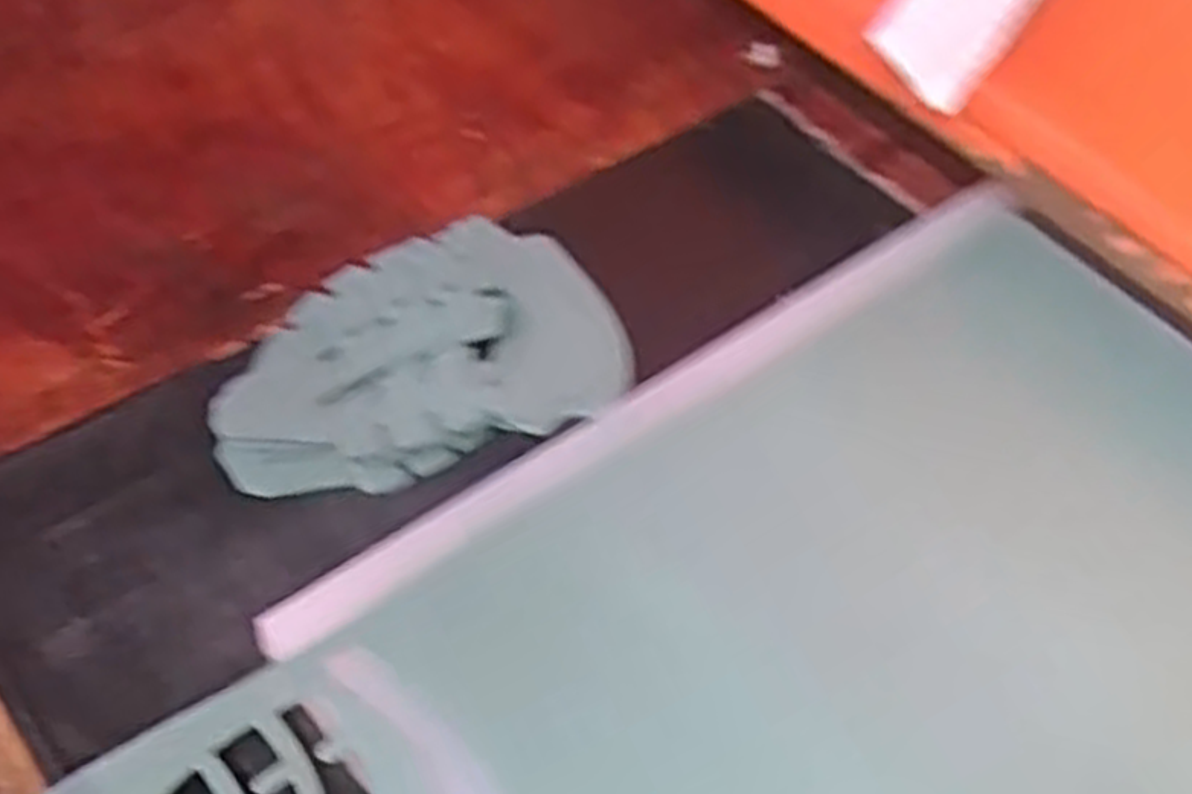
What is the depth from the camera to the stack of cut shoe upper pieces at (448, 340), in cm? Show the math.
Edge pixels: (215, 455), (614, 307)
Actual size across the view: about 22.6 cm
Size in pixels = sqrt((614 - 215)^2 + (455 - 307)^2) = 426 px
Focal length: about 1220 px
Depth = focal length * actual size / size in pixels = 1220 * 22.6 / 426 = 64.7 cm
